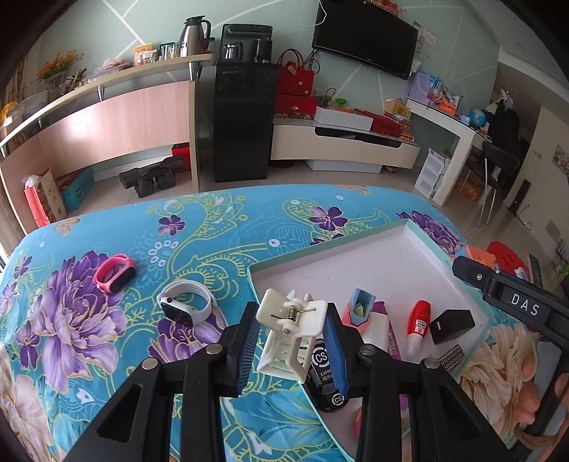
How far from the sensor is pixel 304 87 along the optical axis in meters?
1.109

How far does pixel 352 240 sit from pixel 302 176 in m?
1.184

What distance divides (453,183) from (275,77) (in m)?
1.512

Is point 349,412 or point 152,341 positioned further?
point 152,341

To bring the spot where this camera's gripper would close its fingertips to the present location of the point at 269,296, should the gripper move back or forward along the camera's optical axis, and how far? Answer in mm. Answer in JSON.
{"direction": "back", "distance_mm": 19}

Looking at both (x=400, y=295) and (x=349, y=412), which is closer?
(x=349, y=412)

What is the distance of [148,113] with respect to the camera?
2.843 ft

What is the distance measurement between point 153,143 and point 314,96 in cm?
113.6

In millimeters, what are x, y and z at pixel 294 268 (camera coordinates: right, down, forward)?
(7, 22, 270)

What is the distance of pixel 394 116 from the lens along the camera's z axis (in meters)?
1.459

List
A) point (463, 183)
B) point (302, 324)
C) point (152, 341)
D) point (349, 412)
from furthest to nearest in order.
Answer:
point (463, 183), point (152, 341), point (349, 412), point (302, 324)

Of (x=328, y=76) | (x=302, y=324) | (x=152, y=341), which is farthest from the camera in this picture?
(x=328, y=76)

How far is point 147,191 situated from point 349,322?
1215mm

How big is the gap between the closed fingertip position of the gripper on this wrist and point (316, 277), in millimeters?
139

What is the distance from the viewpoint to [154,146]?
3.394 ft

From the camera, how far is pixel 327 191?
1.324 ft

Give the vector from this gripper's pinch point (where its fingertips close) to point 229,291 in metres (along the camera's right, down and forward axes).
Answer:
(-0.067, 0.012, 0.110)

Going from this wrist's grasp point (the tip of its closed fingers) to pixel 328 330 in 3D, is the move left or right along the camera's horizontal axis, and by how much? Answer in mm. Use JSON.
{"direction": "right", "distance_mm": 19}

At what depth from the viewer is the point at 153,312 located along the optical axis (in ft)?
0.663

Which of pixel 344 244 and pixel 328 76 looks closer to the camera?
pixel 344 244

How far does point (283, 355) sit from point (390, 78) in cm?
211.5

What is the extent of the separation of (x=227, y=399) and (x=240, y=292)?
0.120 m

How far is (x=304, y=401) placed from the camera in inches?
6.52

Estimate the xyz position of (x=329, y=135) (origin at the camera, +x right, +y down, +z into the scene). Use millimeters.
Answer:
(259, -737, 1243)

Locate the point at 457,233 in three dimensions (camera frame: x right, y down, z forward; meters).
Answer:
(0.390, -0.040, 0.392)

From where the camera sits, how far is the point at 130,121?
2.774 ft

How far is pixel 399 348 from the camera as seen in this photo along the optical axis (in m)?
0.205
